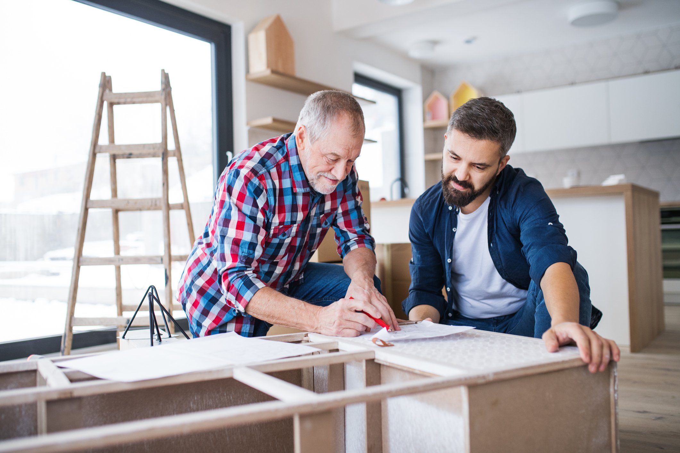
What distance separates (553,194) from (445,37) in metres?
2.49

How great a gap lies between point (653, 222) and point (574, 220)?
75 cm

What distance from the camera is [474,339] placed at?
3.31ft

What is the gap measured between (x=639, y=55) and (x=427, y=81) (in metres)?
2.02

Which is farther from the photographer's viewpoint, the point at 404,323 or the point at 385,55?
the point at 385,55

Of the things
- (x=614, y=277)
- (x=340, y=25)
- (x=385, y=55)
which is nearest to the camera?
(x=614, y=277)

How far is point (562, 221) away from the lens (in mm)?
2934

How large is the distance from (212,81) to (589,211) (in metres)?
2.41

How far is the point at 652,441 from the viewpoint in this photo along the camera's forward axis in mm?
1401

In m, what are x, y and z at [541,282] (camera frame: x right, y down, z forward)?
(0.45, 0.13, 1.18)

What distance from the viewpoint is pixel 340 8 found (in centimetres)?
416

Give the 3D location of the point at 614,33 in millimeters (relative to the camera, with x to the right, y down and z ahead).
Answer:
(2517, -1769, 4812)

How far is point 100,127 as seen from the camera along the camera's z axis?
8.03 ft

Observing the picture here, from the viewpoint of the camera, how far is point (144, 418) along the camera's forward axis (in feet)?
3.14

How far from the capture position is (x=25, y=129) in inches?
97.7

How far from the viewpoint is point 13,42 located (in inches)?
96.1

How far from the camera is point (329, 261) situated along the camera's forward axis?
7.11ft

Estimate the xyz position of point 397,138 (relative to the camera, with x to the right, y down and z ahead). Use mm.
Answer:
(611, -939, 5625)

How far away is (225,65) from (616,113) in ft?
11.2

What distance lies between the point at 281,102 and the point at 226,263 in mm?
2633

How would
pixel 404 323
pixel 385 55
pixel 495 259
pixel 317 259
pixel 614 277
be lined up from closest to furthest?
pixel 404 323 → pixel 495 259 → pixel 317 259 → pixel 614 277 → pixel 385 55

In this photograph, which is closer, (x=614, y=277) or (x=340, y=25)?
(x=614, y=277)

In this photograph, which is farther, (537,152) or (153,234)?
(537,152)
